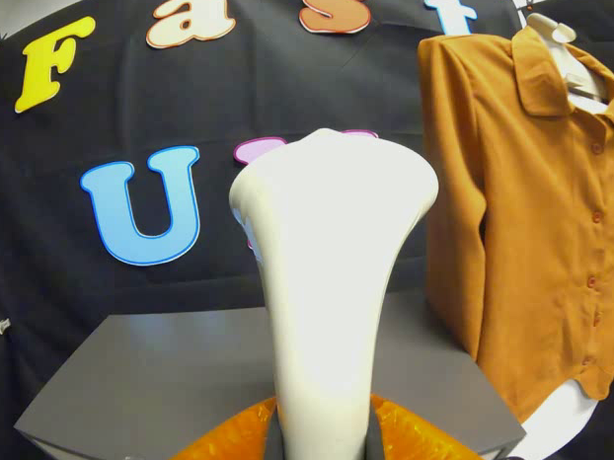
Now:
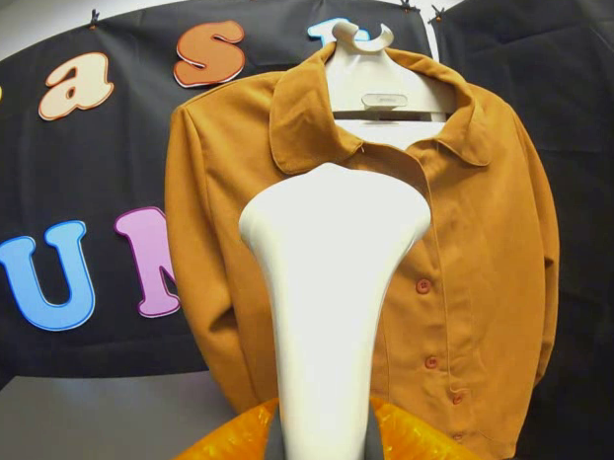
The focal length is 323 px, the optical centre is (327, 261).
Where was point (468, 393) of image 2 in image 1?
[602, 318]
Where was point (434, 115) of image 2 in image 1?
[595, 97]
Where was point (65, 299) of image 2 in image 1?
[164, 229]
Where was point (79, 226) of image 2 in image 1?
[191, 151]
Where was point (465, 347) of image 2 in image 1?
[610, 274]
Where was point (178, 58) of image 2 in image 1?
[303, 5]
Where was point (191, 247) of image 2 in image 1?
[459, 156]
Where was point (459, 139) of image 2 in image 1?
out of view
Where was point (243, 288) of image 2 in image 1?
[500, 198]
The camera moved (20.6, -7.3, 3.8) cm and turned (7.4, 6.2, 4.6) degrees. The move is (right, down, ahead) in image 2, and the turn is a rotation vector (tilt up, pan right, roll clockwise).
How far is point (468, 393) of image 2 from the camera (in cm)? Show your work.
Same point in image 1: (602, 318)
Lens distortion: too large to triangulate
Depth ≈ 32.7 cm
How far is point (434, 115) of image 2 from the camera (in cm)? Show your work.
Same point in image 1: (595, 97)
Lens distortion: too large to triangulate
Depth ≈ 30.0 cm
